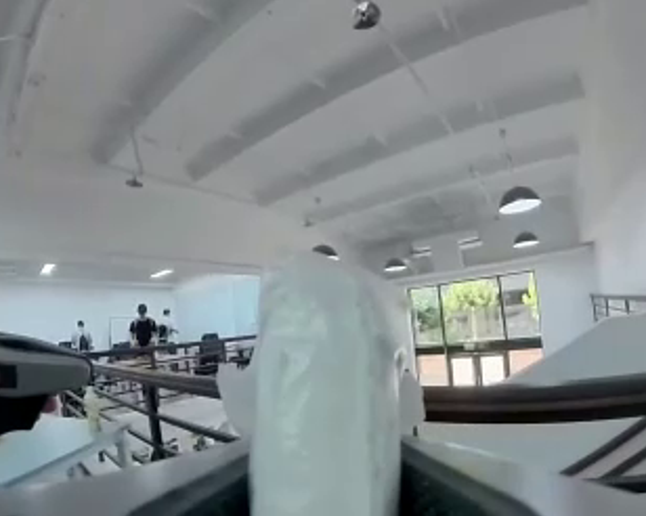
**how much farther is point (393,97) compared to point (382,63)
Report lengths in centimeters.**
Around 57 cm, I think.

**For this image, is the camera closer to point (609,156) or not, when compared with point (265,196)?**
yes

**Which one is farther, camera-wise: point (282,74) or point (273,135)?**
That's point (273,135).

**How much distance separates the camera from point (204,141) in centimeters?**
Looks like 406 cm.

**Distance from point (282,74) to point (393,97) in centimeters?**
They're about 135 cm apart.

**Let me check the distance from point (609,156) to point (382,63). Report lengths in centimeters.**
Looks like 293 cm.

